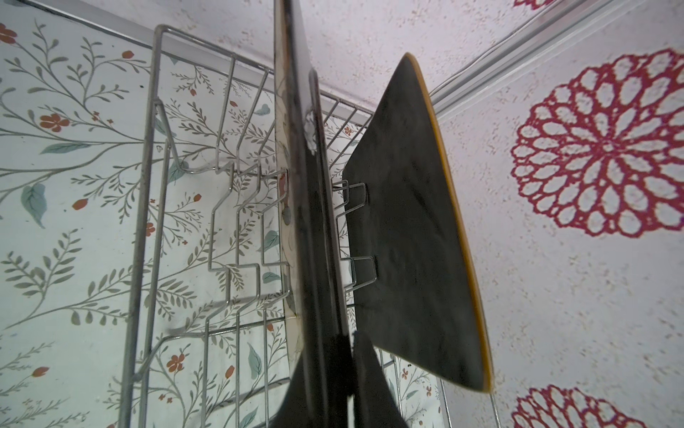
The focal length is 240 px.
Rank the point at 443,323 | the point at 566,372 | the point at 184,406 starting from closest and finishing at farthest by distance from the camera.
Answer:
the point at 443,323, the point at 184,406, the point at 566,372

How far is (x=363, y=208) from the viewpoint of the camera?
283 mm

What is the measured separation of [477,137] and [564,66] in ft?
0.436

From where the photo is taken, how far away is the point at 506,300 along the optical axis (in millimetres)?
379

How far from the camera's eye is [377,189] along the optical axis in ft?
0.821

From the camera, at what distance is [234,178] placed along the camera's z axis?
280 millimetres

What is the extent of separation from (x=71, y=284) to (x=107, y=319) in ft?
0.115

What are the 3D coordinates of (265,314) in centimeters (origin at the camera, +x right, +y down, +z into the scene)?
(-8.1, 10.7, 26.1)

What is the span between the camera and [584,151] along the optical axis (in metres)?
0.319

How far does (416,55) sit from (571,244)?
340 millimetres

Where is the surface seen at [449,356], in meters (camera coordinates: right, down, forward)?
(0.063, 0.079, 0.137)

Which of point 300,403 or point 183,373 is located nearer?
point 300,403

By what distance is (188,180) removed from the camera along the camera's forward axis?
0.251 m

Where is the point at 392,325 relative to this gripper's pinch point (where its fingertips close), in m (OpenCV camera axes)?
(0.049, 0.048, 0.122)

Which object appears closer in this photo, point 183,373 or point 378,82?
point 183,373

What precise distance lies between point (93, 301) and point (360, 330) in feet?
0.804

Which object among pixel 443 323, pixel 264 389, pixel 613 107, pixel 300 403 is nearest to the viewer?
pixel 300 403

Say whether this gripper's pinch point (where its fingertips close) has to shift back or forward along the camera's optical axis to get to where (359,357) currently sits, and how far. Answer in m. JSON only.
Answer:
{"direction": "back", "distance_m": 0.018}

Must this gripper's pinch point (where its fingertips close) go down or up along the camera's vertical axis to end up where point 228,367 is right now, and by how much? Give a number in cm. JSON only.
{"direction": "down", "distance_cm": 9.3}

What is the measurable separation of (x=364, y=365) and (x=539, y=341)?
1.350ft

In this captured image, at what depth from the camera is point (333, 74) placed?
39.7cm

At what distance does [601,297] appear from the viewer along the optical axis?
299mm

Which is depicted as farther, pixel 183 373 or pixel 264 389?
pixel 264 389

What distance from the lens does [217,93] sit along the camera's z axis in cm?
29.3

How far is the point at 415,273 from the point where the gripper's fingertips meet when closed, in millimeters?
106

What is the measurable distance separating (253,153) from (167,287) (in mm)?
164

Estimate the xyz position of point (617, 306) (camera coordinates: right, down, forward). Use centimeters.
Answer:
(33.5, 11.1, 28.8)
